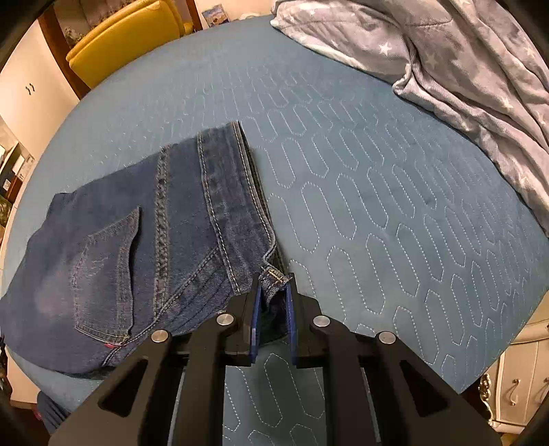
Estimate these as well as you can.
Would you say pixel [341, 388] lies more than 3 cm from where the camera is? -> Yep
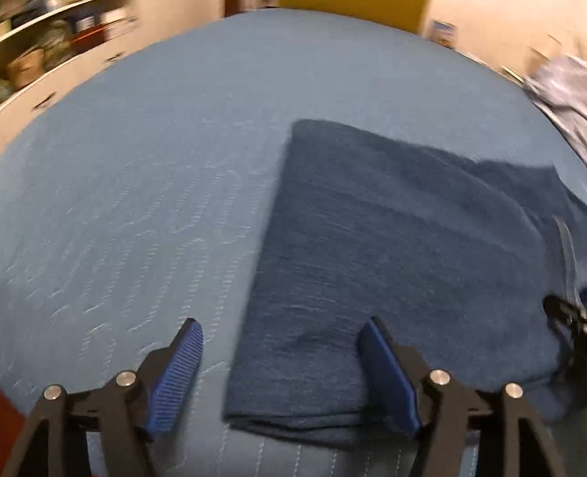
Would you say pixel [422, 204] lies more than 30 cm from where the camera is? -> Nope
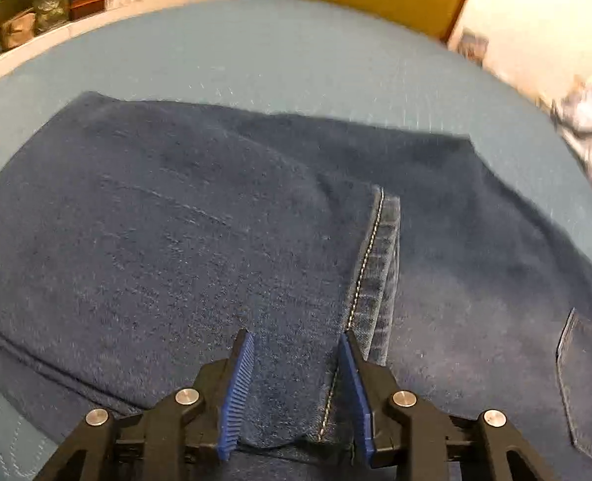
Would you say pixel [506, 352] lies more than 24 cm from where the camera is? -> Nope
